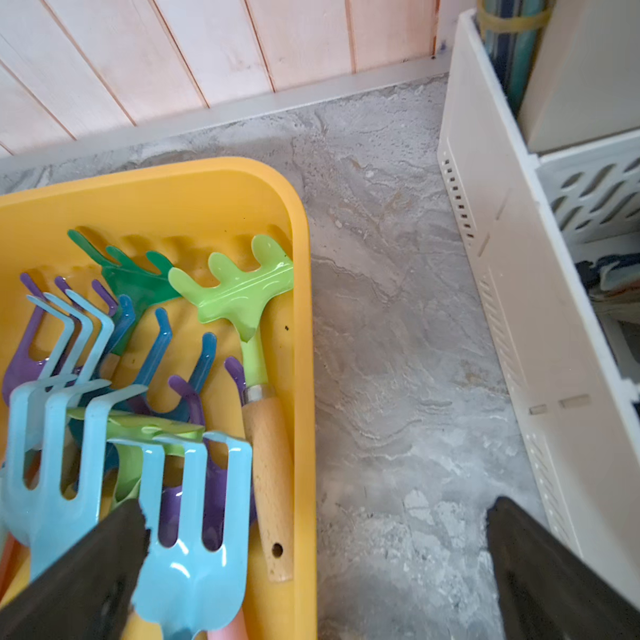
Q: How far am I from the white file rack near (521, 333), measured at the fingertips?
A: 123 millimeters
